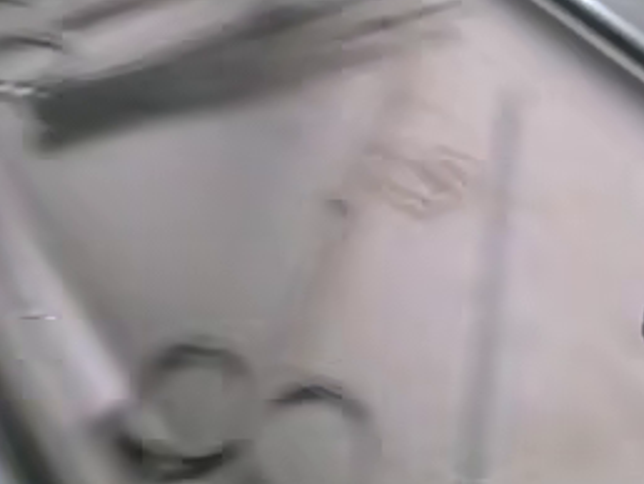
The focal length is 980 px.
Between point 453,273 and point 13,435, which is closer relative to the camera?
point 13,435

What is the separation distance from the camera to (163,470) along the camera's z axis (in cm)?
16.7

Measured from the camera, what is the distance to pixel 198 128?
0.762 ft

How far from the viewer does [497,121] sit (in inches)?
9.73

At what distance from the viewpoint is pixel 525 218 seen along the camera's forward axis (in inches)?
8.91

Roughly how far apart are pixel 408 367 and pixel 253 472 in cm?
3.9

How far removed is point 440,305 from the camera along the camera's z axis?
0.205 meters

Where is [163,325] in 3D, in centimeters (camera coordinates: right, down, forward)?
(-3.1, 1.6, 18.8)

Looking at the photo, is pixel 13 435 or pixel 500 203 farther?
pixel 500 203

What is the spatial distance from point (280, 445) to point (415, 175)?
82 mm

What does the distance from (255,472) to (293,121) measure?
3.86 inches

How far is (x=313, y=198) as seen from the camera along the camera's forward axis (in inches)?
8.73

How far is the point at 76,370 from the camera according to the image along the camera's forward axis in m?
0.177

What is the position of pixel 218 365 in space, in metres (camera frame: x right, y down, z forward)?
(-0.020, 0.023, 0.185)

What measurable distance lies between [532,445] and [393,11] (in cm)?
13.4

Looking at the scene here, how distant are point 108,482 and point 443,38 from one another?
0.155 m

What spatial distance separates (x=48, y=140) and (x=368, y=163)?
74mm

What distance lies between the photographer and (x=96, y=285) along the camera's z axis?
0.192 meters

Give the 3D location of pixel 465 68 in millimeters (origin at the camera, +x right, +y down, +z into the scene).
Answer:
(36, -44, 259)

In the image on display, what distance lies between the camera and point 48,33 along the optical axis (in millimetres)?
246
